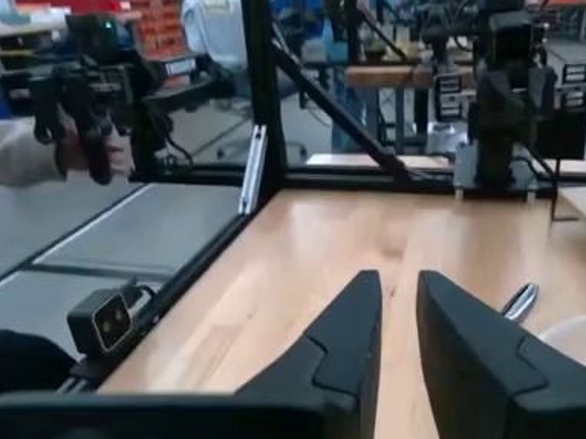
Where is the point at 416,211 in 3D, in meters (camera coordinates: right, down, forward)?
(0.184, -0.011, 0.716)

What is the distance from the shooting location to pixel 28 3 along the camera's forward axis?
392.6cm

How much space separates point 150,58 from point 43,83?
0.219 m

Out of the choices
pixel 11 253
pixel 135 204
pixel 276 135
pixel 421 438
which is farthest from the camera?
pixel 135 204

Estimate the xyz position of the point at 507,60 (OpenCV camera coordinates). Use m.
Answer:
(0.252, -0.188, 0.554)

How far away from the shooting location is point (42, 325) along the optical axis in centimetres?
207.6

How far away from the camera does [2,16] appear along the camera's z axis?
12.407 ft

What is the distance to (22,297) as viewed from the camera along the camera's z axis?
2.290 m

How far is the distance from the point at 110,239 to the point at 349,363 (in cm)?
283.1

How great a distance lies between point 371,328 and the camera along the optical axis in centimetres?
7.5

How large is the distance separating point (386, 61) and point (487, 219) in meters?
1.479

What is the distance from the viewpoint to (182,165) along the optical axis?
0.955 meters

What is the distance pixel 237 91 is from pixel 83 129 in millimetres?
401

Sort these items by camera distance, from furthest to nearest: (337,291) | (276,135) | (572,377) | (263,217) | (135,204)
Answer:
(135,204)
(276,135)
(263,217)
(337,291)
(572,377)

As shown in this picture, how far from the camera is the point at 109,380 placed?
46.2cm

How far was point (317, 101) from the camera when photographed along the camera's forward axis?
78.5 centimetres

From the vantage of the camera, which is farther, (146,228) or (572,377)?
(146,228)

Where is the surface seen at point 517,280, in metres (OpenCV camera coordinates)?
(0.251, 0.069, 0.527)

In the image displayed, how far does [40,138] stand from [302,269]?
421 millimetres

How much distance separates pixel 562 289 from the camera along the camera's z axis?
0.502 m

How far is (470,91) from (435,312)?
1.817 feet

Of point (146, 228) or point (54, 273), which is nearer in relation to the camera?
point (54, 273)

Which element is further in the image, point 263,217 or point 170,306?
point 263,217
